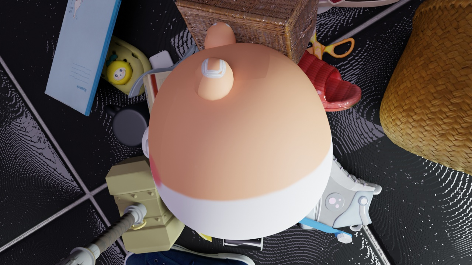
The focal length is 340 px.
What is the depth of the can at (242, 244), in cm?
70.8
